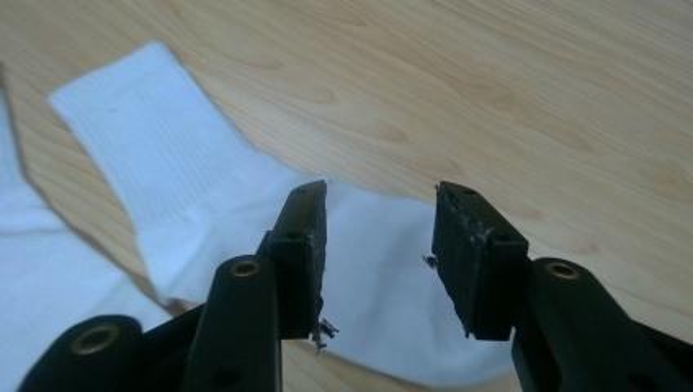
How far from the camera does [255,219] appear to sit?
0.608 feet

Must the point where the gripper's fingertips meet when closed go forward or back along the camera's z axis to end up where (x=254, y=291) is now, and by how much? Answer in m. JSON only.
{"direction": "back", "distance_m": 0.049}

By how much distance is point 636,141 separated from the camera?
21.4 cm

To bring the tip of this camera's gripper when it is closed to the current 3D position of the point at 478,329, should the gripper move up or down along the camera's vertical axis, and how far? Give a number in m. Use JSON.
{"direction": "down", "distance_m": 0.022}

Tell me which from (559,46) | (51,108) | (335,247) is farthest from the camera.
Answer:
(559,46)

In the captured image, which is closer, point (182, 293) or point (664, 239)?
point (182, 293)

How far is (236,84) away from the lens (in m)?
0.216

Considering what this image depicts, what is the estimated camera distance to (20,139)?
19.6 cm

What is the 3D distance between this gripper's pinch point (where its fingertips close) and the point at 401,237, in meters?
0.078

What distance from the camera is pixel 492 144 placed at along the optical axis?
0.685 feet

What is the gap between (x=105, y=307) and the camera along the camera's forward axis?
16.5 centimetres

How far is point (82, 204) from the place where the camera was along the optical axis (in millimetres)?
184

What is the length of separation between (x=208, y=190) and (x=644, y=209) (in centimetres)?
24.1

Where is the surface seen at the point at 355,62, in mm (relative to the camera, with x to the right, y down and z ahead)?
(6, -85, 226)

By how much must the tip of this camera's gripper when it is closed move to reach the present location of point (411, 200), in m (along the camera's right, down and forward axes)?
(0.027, -0.004, 0.081)

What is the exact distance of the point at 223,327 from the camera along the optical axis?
0.055 metres

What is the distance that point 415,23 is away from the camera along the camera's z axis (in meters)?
0.241

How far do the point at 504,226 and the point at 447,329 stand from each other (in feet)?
0.371

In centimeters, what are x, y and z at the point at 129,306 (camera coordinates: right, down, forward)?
(-10.2, 5.2, 16.7)

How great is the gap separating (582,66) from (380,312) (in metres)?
0.210

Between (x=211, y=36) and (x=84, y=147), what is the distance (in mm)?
102

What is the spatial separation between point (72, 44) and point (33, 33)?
0.027 meters

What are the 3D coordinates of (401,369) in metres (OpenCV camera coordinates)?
(0.025, 0.080, 0.163)

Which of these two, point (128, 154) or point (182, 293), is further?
point (128, 154)

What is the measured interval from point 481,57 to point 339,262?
6.44 inches

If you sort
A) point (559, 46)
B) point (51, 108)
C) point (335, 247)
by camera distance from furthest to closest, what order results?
point (559, 46) → point (51, 108) → point (335, 247)
